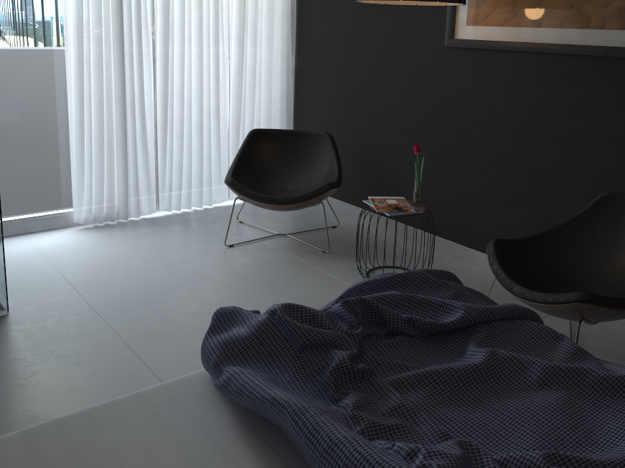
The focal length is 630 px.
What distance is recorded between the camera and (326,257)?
406 centimetres

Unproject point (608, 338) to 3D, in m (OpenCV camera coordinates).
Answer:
(1.44, 0.50, 3.14)

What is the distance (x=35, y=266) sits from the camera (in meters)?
3.75

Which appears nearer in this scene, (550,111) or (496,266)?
(496,266)

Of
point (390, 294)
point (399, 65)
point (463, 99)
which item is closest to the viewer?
point (390, 294)

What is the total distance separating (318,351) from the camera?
68.4 inches

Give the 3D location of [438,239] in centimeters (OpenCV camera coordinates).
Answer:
(83, 3, 420)

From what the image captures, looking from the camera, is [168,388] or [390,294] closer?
[168,388]

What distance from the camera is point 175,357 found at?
9.30 ft

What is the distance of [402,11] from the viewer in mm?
4091

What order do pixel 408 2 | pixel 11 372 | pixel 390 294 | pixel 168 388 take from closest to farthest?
1. pixel 168 388
2. pixel 390 294
3. pixel 11 372
4. pixel 408 2

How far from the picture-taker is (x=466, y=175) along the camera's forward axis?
3.92 meters

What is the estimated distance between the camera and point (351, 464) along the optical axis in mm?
1281

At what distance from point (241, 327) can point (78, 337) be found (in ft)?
4.77

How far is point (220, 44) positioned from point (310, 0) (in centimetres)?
81

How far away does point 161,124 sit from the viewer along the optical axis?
457 centimetres

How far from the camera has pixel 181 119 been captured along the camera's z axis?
4.63 metres

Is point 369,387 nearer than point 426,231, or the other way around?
point 369,387

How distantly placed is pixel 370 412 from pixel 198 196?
3580 mm

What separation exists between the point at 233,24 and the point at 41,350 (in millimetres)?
2890

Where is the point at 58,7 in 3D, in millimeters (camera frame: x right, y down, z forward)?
(-1668, -1483, 4032)

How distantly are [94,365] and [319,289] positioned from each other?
1.29 metres

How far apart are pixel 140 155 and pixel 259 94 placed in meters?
1.08
